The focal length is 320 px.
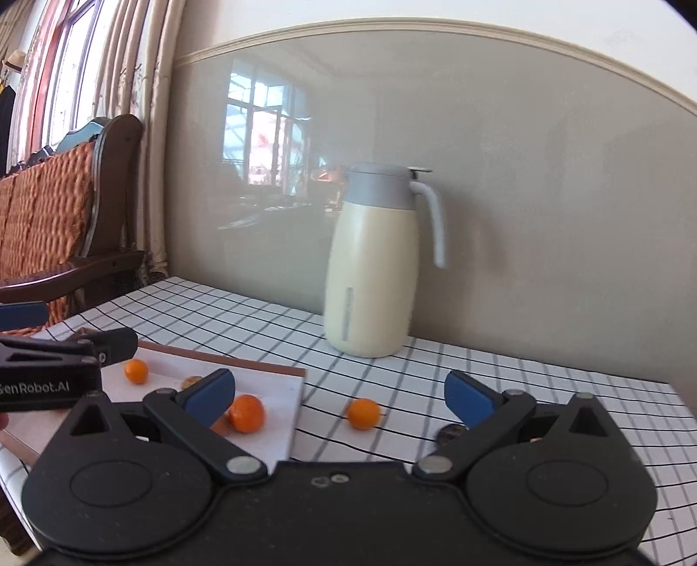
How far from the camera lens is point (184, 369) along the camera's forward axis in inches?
14.03

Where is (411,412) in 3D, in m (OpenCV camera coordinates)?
(0.083, 0.138, 0.365)

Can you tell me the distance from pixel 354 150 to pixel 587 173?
16.12 inches

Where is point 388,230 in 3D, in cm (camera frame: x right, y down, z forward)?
(6.0, -8.6, 41.6)

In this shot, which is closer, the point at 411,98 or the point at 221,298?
the point at 411,98

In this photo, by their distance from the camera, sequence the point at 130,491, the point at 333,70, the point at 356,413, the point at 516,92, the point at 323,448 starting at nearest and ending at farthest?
the point at 130,491 → the point at 323,448 → the point at 356,413 → the point at 516,92 → the point at 333,70

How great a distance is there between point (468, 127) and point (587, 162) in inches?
8.43

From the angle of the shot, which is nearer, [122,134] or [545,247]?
[545,247]

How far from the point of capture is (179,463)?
52mm

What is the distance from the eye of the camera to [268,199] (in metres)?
0.616

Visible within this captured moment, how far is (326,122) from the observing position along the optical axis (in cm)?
53.1

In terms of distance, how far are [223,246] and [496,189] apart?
0.563 m

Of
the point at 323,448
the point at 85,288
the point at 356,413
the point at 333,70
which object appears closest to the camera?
the point at 323,448

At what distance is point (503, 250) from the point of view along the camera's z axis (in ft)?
1.601

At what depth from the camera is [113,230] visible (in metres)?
0.624

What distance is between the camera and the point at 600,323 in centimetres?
45.0

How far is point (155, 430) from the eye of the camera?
0.239ft

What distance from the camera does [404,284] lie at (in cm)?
44.7

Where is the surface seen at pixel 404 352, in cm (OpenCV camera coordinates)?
(9.6, 8.8, 49.7)

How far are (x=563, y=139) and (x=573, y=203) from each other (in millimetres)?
107

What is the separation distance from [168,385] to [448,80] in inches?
24.27

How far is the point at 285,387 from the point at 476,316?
354mm

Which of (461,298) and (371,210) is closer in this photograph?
(371,210)
